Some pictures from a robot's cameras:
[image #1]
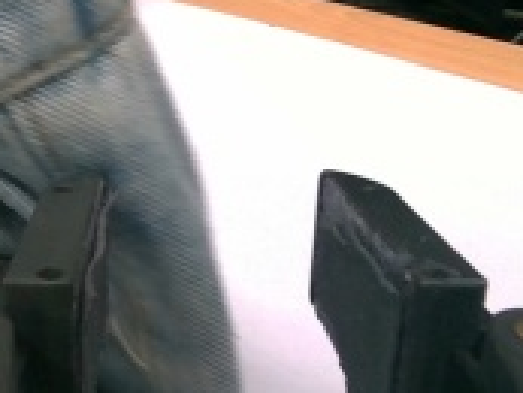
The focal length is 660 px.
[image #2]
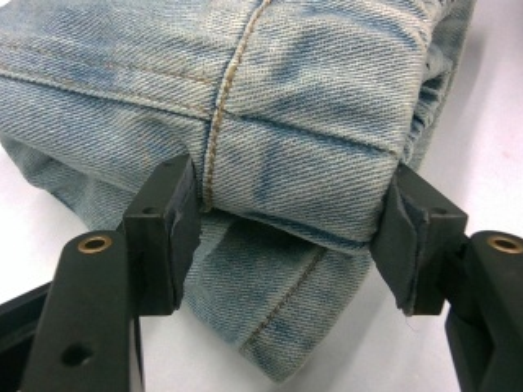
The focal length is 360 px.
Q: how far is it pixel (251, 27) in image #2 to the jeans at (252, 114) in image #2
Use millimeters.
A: Approx. 23 millimetres.
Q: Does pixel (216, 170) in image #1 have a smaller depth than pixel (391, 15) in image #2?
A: No.
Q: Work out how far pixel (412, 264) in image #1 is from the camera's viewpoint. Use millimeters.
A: Approx. 78 millimetres.
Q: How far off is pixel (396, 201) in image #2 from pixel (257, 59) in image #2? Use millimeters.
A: Approx. 48 millimetres.
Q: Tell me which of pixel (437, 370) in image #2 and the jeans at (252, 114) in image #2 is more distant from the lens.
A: Pixel (437, 370) in image #2.
